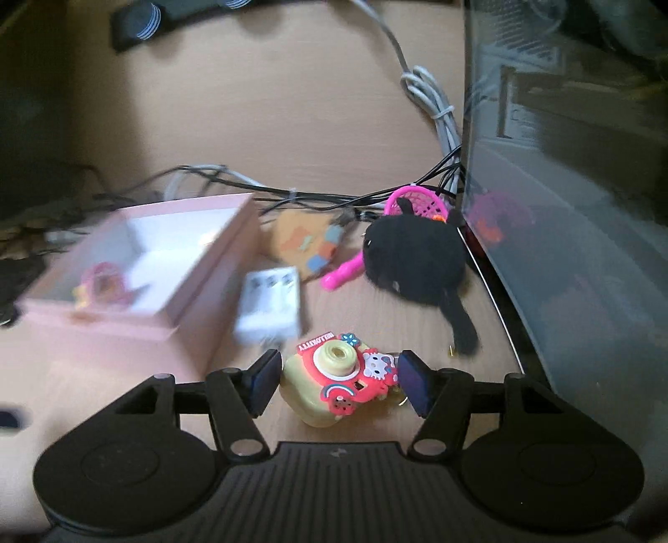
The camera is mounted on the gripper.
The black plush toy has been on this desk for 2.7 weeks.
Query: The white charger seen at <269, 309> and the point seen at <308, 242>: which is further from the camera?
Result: the point seen at <308, 242>
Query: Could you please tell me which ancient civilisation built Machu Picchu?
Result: Machu Picchu was built by the Inca civilisation.
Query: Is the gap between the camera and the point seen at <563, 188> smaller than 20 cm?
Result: yes
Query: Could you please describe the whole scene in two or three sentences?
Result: A black two-fingered gripper is at the bottom of the view, with a small cream and red toy decorated with a rainbow and a cartoon animal between its fingertips. Behind it on a light wooden surface are an open pale pink box, a small white block-shaped item, a black plush toy and a bright pink toy with a mesh head. Cables run along the back, and a glossy panel stands on the right.
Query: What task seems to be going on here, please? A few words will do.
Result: Picking up a small toy
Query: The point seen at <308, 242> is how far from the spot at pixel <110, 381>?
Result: 22.2 cm
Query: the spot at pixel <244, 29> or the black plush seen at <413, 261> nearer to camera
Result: the black plush seen at <413, 261>
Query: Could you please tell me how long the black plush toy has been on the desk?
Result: 2.7 weeks
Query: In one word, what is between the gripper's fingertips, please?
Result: Toy
